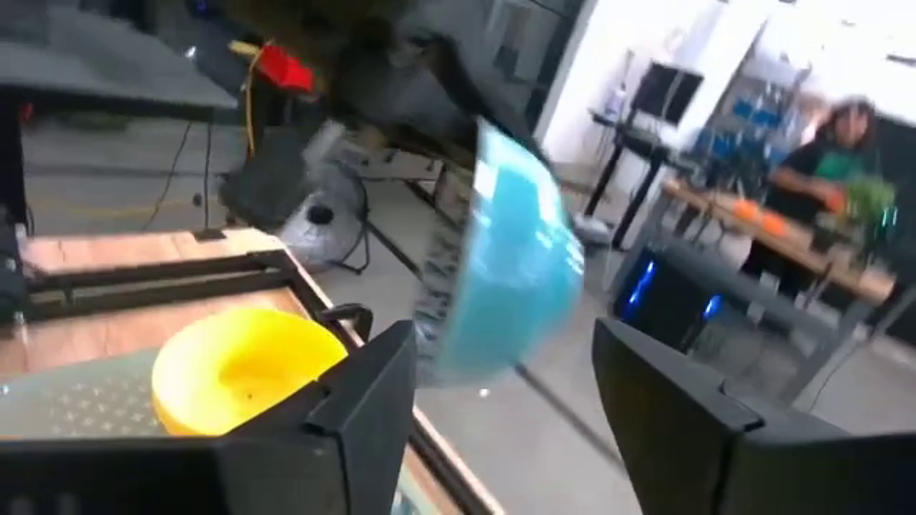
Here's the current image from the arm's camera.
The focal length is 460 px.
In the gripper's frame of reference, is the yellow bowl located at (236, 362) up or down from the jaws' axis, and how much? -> Down 13.3 cm.
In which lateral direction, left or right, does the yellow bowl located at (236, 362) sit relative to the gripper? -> Left.
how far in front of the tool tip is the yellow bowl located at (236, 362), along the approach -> 19.0 cm.
